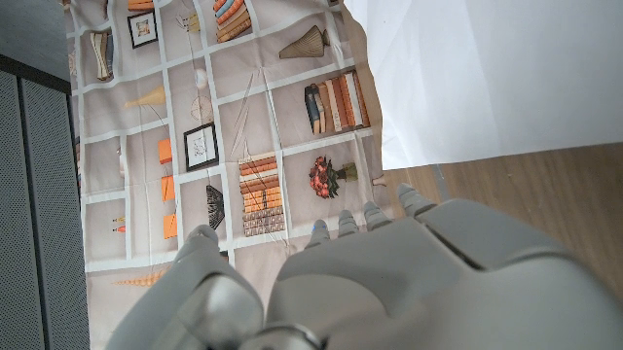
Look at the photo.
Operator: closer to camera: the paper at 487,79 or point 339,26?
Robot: The paper at 487,79
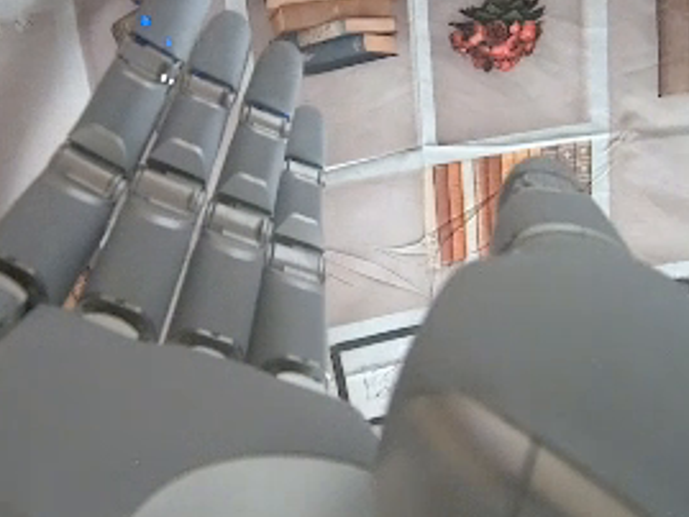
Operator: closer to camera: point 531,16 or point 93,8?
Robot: Point 93,8
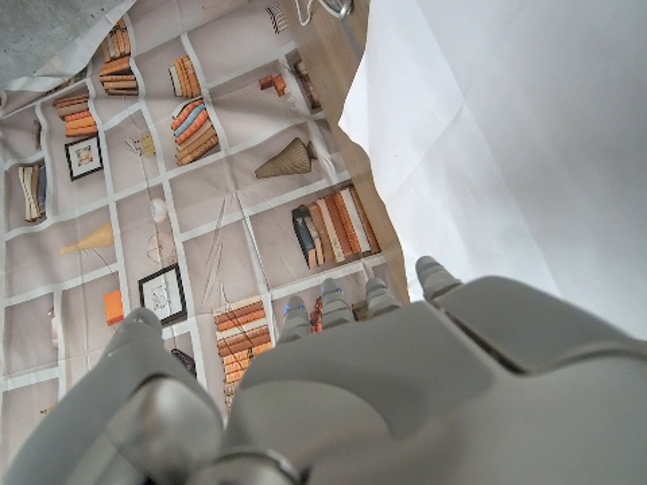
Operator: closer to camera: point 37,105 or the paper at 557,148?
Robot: The paper at 557,148
